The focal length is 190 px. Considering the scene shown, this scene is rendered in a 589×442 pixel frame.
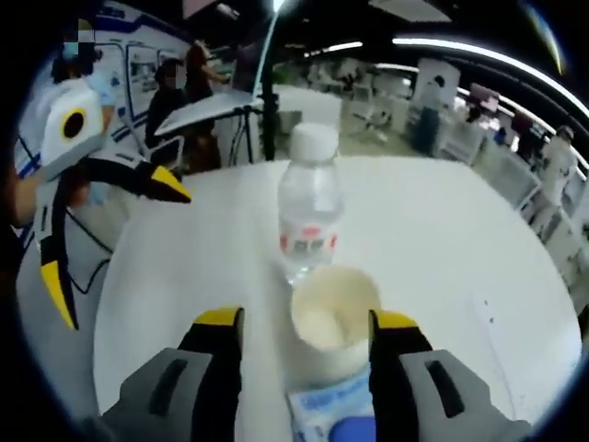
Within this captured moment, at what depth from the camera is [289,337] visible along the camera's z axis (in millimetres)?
183

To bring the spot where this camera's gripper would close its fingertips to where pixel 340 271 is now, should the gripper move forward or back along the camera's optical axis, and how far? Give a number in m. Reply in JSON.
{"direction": "forward", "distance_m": 0.030}

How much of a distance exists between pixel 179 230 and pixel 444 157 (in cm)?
290.9

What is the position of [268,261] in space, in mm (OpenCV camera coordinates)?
(-47, 50, 254)

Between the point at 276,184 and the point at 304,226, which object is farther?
the point at 276,184

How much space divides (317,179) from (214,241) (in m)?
0.209

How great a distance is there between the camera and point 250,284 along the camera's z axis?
227 mm

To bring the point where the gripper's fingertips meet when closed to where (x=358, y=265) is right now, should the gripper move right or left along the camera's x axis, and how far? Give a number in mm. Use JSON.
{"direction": "right", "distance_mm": 63}

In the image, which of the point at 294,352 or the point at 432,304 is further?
the point at 432,304

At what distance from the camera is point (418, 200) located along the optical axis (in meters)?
0.379

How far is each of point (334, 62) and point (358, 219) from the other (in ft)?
17.660

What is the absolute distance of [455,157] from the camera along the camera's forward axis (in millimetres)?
1904

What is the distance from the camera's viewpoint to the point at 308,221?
0.482ft

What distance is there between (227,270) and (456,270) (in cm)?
35.5

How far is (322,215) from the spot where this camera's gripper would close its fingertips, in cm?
6.5

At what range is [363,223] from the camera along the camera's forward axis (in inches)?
12.47

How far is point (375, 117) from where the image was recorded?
2.591 m

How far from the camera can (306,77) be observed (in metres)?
3.927

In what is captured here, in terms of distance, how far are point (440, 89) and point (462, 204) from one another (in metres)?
3.093

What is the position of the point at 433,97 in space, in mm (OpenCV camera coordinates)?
(2055, -2024, 2092)

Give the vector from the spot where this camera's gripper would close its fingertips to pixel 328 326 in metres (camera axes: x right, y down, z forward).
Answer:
(0.016, 0.056, 0.065)

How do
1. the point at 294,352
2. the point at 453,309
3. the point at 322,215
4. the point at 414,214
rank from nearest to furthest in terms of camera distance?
the point at 322,215 → the point at 294,352 → the point at 453,309 → the point at 414,214

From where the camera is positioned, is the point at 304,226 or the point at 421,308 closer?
the point at 304,226

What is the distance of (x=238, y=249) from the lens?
267 millimetres

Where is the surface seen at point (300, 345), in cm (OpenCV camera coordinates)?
(-0.3, 12.7, 17.7)

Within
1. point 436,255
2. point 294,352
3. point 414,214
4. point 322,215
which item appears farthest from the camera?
point 414,214

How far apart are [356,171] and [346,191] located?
9.6 centimetres
